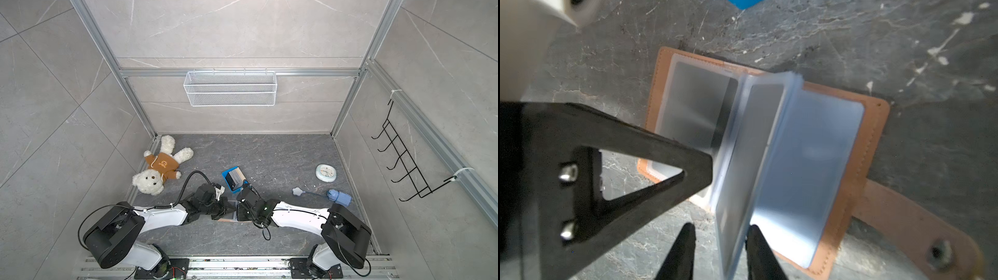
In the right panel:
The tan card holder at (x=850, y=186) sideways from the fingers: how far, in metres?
0.07 metres to the right

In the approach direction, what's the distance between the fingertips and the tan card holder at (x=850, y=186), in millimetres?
about 23 millimetres

